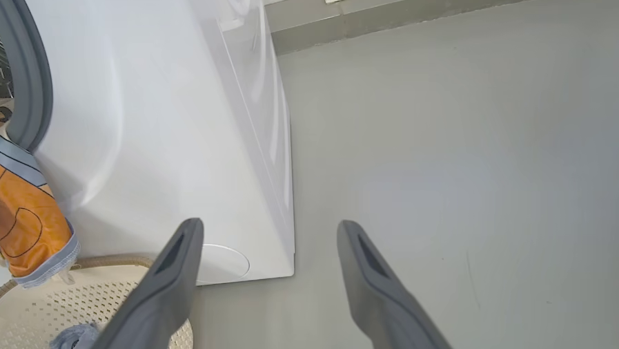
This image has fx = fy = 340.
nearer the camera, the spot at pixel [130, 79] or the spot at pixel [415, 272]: spot at pixel [130, 79]
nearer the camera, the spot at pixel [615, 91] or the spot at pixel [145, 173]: spot at pixel [145, 173]
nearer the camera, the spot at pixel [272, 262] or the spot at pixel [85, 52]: spot at pixel [85, 52]
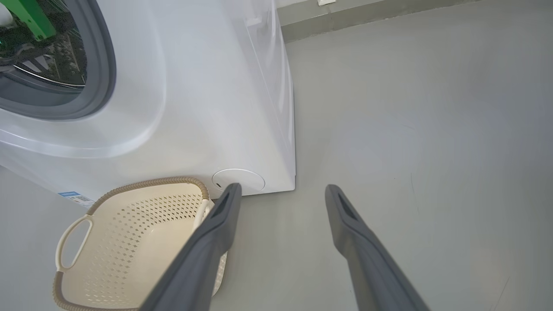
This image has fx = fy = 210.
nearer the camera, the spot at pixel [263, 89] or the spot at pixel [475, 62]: spot at pixel [263, 89]
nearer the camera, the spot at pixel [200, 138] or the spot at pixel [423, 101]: spot at pixel [200, 138]
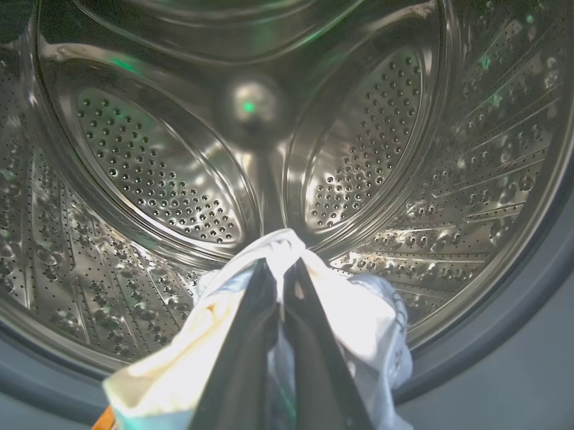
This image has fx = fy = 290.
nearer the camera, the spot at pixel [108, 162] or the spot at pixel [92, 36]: spot at pixel [92, 36]
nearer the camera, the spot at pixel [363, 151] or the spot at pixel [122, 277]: spot at pixel [122, 277]
